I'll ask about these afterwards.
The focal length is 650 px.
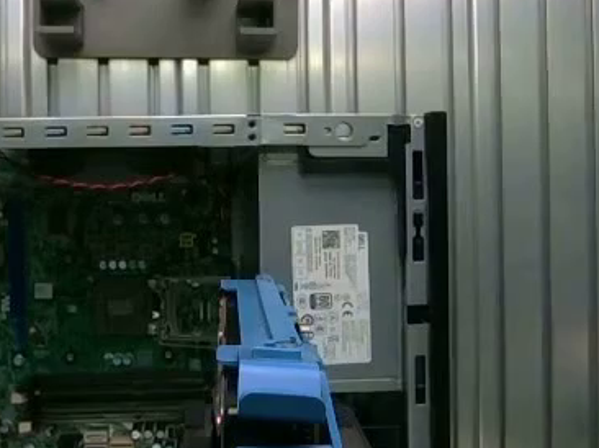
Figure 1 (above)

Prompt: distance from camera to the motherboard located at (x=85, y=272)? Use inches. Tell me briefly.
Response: It's about 18.9 inches away.

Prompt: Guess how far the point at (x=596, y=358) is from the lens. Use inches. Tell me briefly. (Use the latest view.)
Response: Around 22.4 inches.

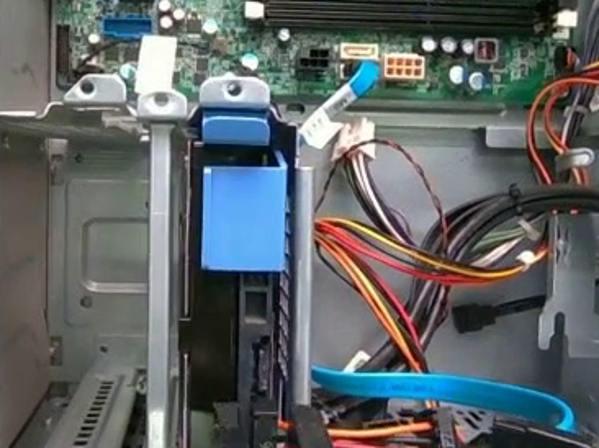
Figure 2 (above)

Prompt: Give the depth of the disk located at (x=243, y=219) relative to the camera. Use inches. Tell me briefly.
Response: 6.4 inches, roughly.

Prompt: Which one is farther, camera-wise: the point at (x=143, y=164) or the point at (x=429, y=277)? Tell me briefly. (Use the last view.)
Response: The point at (x=143, y=164) sits farther back.

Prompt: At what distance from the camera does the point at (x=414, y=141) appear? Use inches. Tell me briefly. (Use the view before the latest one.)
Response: Approximately 14.1 inches.

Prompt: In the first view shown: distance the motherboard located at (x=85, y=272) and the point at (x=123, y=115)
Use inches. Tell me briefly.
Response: 4.9 inches

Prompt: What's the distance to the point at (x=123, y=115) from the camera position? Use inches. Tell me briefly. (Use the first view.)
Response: I'd say 19.5 inches.

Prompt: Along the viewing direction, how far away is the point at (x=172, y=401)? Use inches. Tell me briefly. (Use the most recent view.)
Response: The camera is 6.7 inches from the point at (x=172, y=401).

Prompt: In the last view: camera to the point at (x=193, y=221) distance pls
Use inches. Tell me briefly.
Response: I'd say 6.5 inches.

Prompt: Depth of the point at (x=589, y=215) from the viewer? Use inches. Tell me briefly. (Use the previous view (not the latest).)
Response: Roughly 22.1 inches.

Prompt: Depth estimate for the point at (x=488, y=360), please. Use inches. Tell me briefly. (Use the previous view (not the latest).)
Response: Depth: 21.9 inches.

